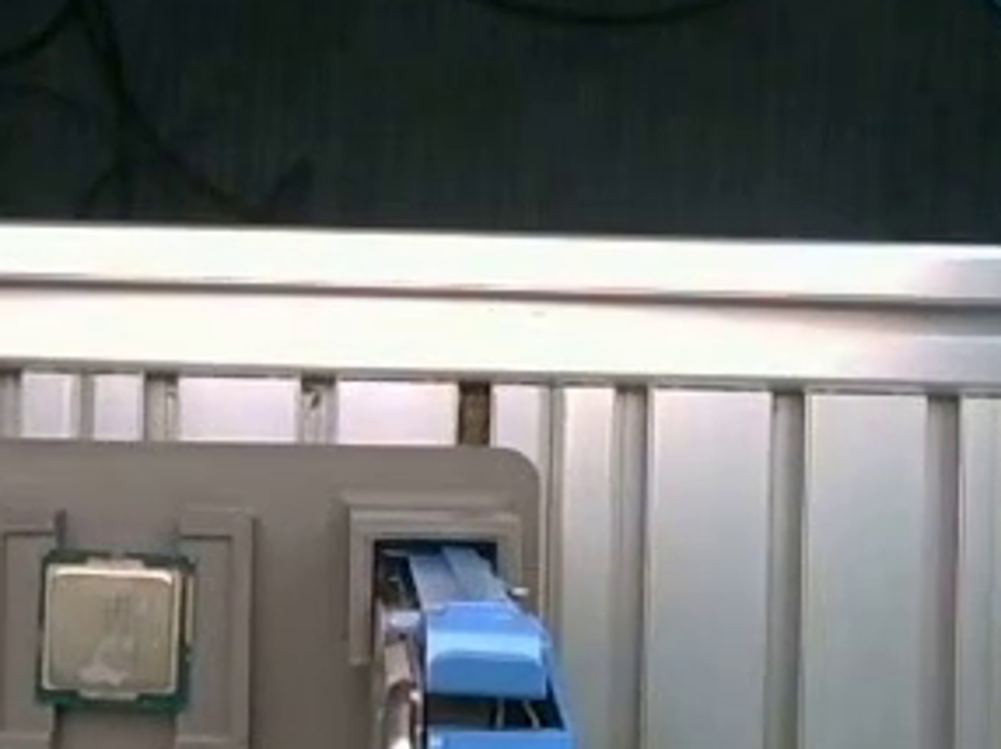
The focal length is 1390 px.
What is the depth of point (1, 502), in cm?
34.2
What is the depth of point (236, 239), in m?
0.352
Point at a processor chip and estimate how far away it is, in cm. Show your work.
Position in the image: (117, 610)
Endpoints: (111, 703), (119, 553)
Span in the image = √((119 − 111)² + (703 − 553)²) = 150 px
Physical span ≈ 3.6 cm
Depth = focal length × physical span / span in the image = 1390 × 3.6 / 150 = 33.4 cm
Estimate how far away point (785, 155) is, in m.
1.168
